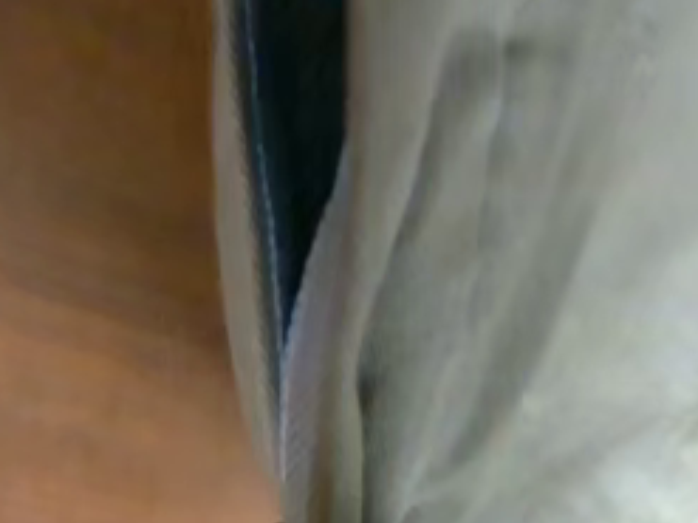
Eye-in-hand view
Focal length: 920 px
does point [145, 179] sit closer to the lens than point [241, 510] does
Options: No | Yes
Yes
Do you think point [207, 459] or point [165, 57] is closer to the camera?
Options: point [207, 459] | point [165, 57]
point [165, 57]
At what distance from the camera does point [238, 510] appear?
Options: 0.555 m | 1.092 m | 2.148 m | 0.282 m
0.282 m
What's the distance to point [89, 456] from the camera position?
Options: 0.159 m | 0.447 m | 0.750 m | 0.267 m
0.267 m
